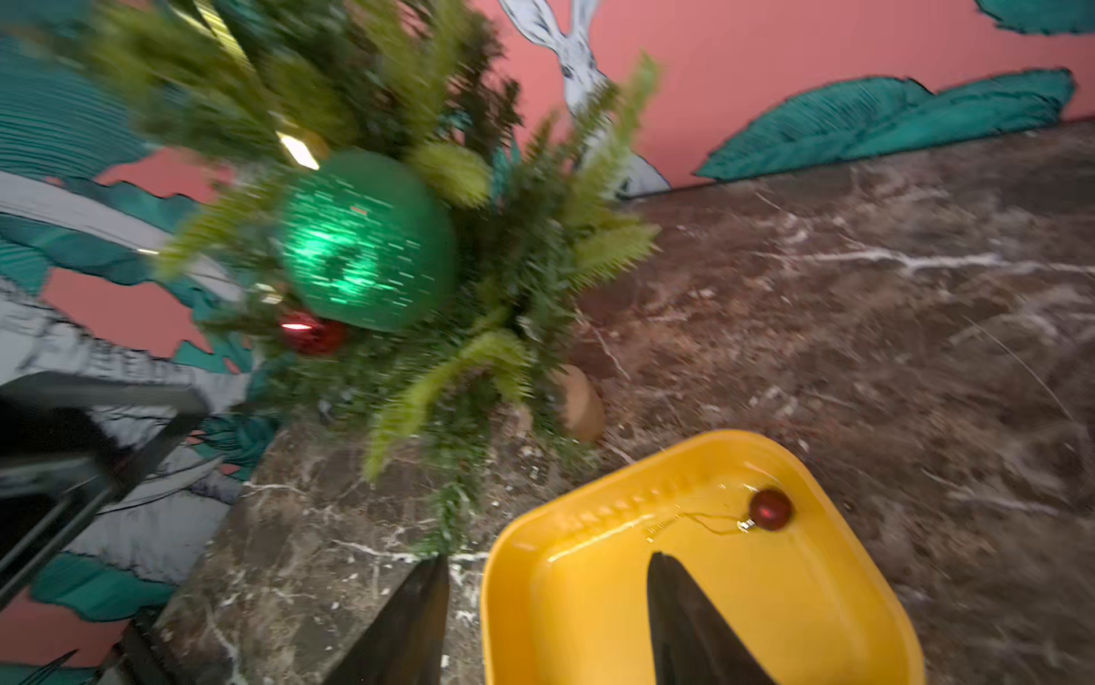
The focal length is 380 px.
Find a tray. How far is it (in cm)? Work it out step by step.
Location: (796, 588)
Opposite edges: (489, 557), (869, 557)
Size in the image = 869 - 489 = 380 px
Real size ≈ 24.7 cm
Distance from the camera = focal length × real size / size in the image = 380 × 24.7 / 380 = 24.7 cm
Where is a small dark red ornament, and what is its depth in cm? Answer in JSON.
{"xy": [313, 336], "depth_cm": 15.7}
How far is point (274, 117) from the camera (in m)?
0.129
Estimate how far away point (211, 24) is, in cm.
11.8
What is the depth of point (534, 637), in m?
0.307
